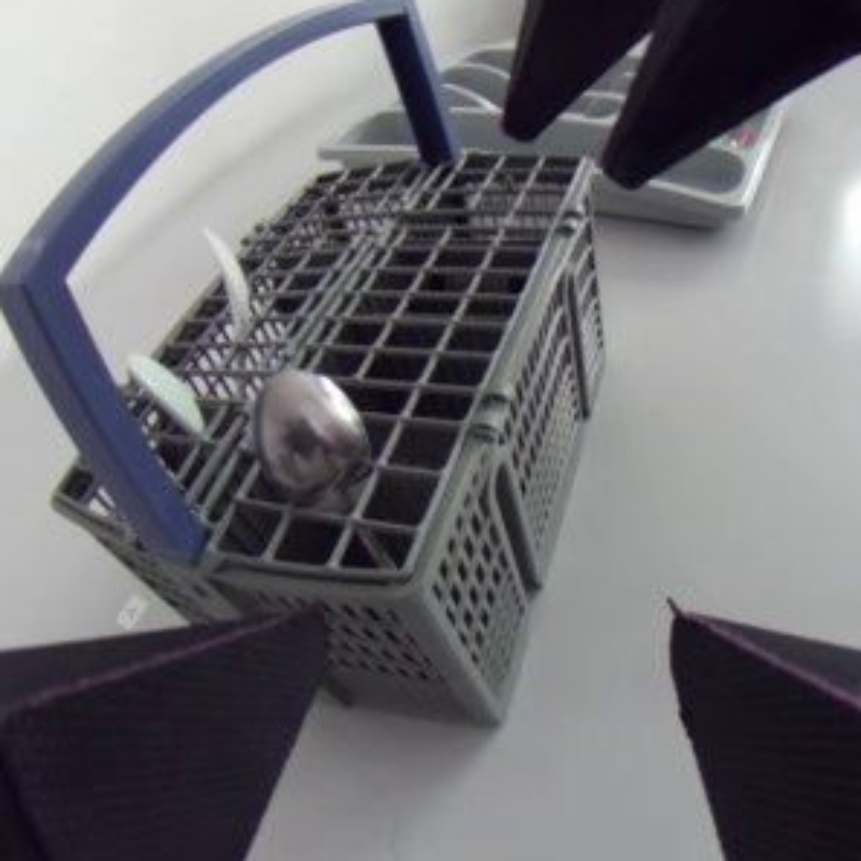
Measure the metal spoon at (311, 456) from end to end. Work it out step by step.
Actual size ~ 3.2 cm
Endpoints: (311, 372), (311, 505)
Size in pixels = 505 - 372 = 133 px
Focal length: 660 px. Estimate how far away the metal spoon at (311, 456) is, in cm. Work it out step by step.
Depth = focal length * actual size / size in pixels = 660 * 3.2 / 133 = 15.9 cm
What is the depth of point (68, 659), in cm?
5.2
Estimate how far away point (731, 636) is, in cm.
8.3
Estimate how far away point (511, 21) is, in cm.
119.3
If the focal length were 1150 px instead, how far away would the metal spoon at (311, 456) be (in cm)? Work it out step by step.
Depth = focal length * actual size / size in pixels = 1150 * 3.2 / 133 = 27.7 cm
